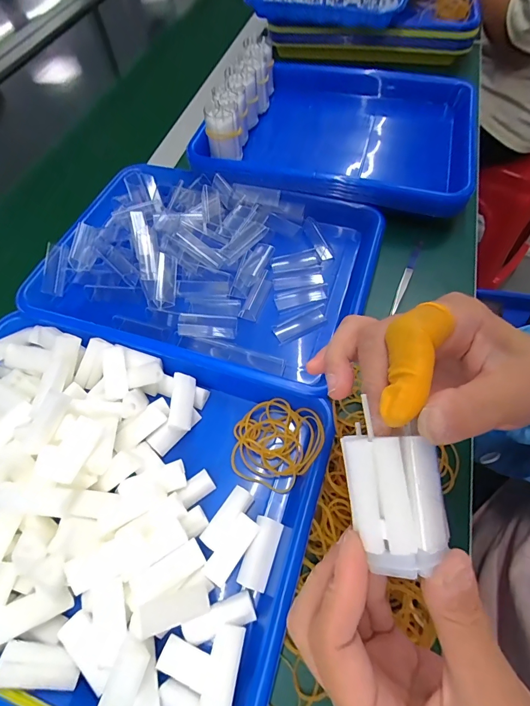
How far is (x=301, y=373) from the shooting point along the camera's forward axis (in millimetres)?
332

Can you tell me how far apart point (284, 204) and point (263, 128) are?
0.186 metres

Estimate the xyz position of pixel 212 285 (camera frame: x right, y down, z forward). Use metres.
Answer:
(-0.055, -0.071, 0.373)

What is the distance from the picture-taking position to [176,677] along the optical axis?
214mm

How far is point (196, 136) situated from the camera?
434mm

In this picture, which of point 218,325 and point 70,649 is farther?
point 218,325

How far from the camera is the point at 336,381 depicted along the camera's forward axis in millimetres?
177

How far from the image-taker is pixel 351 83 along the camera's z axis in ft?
1.747

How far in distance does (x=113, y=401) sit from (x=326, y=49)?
0.708 meters

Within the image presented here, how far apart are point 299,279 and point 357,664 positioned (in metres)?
0.312

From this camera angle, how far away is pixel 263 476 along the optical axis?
286 mm

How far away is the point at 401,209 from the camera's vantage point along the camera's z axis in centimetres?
40.4

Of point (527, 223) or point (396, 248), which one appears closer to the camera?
point (396, 248)

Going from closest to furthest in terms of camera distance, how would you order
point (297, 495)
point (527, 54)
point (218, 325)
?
point (297, 495), point (218, 325), point (527, 54)

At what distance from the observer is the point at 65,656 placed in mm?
221

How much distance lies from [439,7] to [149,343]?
78.2 cm

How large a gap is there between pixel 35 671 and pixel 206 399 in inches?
7.90

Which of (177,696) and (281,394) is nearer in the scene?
(177,696)

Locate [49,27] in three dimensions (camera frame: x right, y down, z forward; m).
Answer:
(-0.876, -1.324, 1.454)

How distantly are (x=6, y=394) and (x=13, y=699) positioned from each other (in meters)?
0.201

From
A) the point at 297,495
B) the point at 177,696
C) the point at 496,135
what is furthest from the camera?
the point at 496,135

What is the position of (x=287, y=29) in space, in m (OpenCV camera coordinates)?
(0.039, -0.566, 0.625)

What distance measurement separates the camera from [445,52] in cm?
59.6
